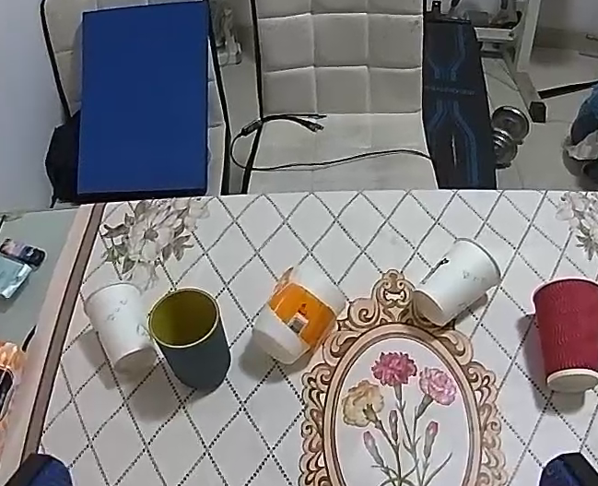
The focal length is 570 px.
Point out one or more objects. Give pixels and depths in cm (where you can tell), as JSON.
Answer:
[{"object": "dark green mug", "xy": [191, 338]}, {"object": "orange-white cup", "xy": [297, 313], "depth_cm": 57.9}, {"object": "white paper cup", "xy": [456, 280], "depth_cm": 60.5}, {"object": "small white cup", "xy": [117, 322], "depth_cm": 59.1}, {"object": "red ribbed paper cup", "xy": [567, 331], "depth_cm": 54.7}]

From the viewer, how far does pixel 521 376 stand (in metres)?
0.58

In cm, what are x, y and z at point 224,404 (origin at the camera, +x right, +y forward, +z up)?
(-8.1, 58.7, -17.2)

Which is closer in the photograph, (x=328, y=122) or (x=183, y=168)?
(x=183, y=168)

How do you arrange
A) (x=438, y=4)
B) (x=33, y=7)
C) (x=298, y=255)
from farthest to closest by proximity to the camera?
(x=438, y=4)
(x=33, y=7)
(x=298, y=255)

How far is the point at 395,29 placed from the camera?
1.23 metres

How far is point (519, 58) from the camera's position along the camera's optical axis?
7.106 ft

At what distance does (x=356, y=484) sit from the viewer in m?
0.52

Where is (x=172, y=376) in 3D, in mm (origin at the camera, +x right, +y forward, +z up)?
(-142, 611, -148)

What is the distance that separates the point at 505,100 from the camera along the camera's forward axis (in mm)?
2086

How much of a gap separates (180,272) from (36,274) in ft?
0.70

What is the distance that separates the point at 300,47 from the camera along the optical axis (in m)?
1.28

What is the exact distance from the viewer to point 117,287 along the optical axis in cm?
61.3

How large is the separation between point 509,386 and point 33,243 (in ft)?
2.17

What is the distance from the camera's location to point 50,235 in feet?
2.52

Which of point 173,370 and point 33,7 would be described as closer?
point 173,370

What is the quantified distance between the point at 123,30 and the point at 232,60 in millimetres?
1168

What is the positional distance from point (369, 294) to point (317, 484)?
0.24m
